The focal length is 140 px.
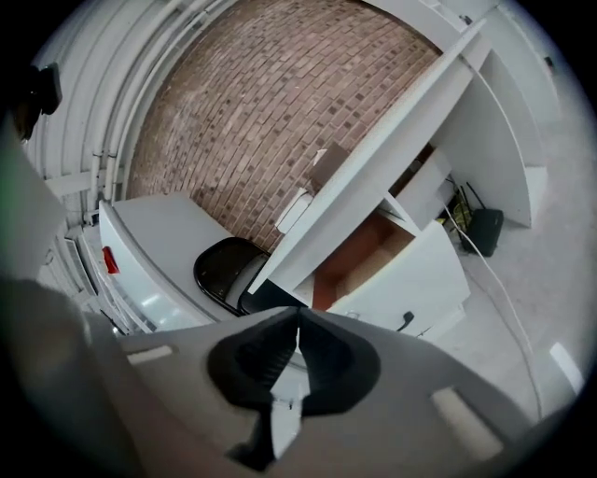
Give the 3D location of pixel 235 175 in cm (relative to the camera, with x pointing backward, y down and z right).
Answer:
(-80.5, -40.1, -40.7)

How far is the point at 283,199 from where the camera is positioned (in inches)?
32.48

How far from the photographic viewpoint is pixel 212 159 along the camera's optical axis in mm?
782

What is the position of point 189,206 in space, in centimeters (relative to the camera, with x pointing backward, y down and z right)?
(-77.1, -20.6, -71.5)

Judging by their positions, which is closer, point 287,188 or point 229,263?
point 229,263

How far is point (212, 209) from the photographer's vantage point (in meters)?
0.905

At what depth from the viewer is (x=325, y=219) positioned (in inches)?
10.82

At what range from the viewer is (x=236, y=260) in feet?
2.169

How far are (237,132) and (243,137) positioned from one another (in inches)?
2.51

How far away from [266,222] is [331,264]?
0.563 metres

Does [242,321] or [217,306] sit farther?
[217,306]

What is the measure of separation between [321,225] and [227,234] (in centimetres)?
75.1

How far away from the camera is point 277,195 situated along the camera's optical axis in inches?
32.34

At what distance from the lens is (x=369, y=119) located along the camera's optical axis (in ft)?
1.987

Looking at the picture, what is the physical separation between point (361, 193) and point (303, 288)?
0.288 meters

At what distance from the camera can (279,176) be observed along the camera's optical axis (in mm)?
783

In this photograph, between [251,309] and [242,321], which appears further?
[251,309]

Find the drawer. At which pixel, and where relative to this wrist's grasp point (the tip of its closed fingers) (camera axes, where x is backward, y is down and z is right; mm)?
(373, 258), offset (-305, 8, 237)
